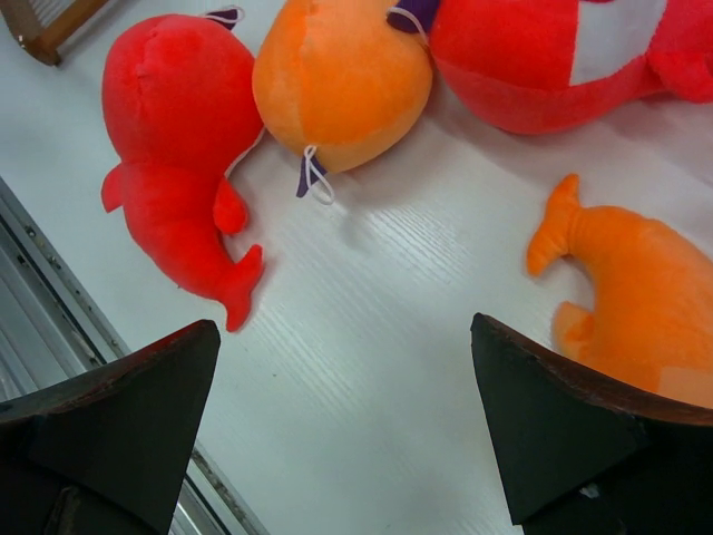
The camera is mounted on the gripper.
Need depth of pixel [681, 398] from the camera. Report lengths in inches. Roughly 6.9 inches.
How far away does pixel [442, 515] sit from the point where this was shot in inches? 10.6 inches from the camera.
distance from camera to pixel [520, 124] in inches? The depth is 10.1 inches.
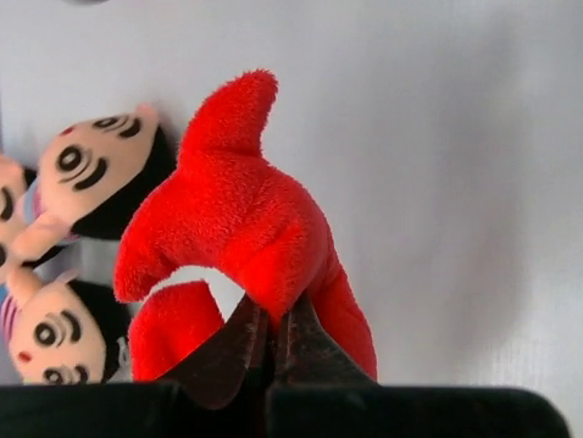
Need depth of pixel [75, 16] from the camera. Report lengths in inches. Roughly 19.9 inches.
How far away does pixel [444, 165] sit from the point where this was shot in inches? 12.4 inches from the camera.
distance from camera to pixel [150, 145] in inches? The depth is 15.5 inches.
